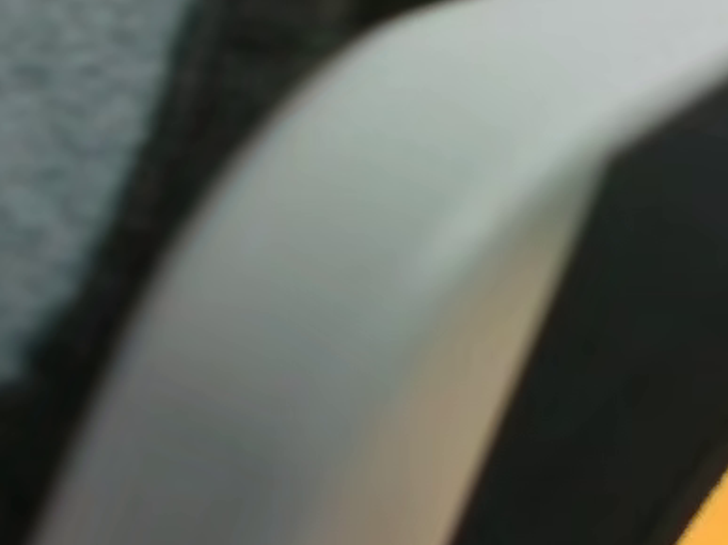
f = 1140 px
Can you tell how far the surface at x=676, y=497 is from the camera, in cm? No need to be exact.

34 cm

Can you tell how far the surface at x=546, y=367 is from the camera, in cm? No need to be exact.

38 cm

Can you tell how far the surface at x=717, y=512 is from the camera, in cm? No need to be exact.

35 cm

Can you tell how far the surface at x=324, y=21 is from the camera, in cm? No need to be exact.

7 cm

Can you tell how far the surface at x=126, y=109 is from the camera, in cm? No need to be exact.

7 cm

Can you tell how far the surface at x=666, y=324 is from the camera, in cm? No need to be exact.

42 cm

